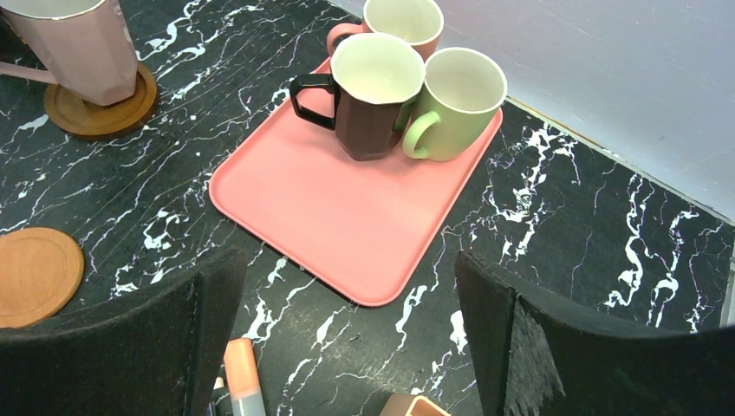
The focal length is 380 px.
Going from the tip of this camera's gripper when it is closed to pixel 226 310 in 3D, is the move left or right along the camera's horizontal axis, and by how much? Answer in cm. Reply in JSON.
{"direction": "left", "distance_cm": 4.1}

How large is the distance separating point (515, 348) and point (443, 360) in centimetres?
27.4

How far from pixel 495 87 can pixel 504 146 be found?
0.368 feet

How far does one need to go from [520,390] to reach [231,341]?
27.6cm

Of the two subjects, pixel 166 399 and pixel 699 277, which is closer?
pixel 166 399

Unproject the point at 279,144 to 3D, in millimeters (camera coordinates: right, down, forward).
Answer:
(-97, -74, 411)

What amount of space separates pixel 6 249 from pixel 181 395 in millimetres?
356

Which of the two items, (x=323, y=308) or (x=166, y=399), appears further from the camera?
(x=323, y=308)

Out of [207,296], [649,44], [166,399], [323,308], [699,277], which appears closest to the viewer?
[166,399]

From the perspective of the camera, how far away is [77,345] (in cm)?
6.2

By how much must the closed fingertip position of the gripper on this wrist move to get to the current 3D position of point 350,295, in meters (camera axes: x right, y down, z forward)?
(-0.009, 0.059, 0.199)

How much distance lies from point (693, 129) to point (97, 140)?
0.648 meters

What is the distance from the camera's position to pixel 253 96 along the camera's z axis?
0.439 m

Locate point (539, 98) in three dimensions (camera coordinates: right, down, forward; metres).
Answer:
(0.221, -0.146, 0.482)

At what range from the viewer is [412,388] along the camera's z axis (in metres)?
0.330

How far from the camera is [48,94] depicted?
0.393 m

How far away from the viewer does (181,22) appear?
47.2cm

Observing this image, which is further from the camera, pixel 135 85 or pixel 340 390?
pixel 135 85

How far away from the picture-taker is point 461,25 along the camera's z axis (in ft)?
1.537

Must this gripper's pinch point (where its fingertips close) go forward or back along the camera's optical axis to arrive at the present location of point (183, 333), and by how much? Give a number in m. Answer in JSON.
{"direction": "back", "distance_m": 0.051}

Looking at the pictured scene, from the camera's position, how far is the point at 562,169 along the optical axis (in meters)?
0.451

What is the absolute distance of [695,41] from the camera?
0.358 m

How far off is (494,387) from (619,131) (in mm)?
474

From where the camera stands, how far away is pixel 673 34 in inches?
14.25

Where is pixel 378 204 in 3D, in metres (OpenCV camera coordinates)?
(0.011, -0.008, 0.397)

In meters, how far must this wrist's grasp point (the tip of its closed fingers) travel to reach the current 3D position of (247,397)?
0.215

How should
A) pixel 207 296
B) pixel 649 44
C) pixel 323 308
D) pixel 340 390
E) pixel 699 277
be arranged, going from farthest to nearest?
1. pixel 699 277
2. pixel 649 44
3. pixel 323 308
4. pixel 340 390
5. pixel 207 296
